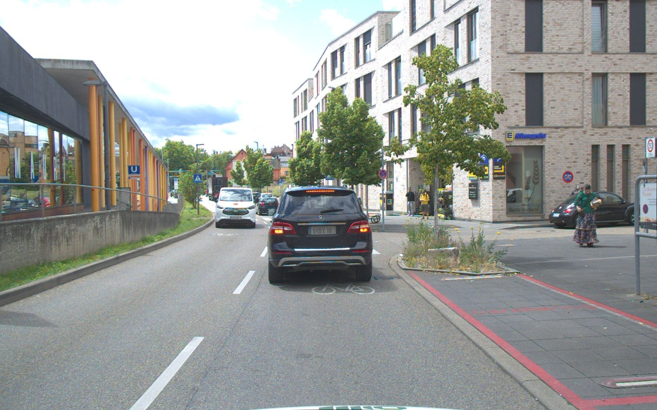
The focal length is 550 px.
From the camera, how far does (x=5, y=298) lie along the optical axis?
7.69 m

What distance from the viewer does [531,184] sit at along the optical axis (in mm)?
27135

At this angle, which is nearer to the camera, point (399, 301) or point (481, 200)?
point (399, 301)

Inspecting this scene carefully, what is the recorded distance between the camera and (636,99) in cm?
2741

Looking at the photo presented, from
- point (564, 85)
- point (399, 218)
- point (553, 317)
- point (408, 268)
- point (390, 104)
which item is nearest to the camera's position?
point (553, 317)

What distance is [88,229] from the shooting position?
13.2 m

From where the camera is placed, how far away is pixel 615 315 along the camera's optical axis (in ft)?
21.9

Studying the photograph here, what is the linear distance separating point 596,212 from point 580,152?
1399cm

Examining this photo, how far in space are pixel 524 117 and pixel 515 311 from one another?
21620mm

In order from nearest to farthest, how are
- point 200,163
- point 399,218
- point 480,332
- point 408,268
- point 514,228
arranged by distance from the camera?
1. point 480,332
2. point 408,268
3. point 514,228
4. point 399,218
5. point 200,163

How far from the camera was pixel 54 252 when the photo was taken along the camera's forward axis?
11658mm

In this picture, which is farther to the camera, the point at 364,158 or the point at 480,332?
the point at 364,158

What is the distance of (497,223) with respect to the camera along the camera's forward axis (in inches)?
1044

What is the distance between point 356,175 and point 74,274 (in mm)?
17767

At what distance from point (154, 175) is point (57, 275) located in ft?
182

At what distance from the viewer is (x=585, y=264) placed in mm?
10857

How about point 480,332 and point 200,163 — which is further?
point 200,163

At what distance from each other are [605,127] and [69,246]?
24.7 metres

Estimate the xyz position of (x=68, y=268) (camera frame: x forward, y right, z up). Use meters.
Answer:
(10.81, -5.18, -1.25)

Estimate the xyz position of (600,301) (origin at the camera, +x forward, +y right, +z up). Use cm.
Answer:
(753, 364, -129)

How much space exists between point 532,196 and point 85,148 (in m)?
22.2

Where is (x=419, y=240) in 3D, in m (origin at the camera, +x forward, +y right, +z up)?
(15.02, 2.32, -1.00)

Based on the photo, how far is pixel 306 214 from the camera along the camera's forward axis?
945cm
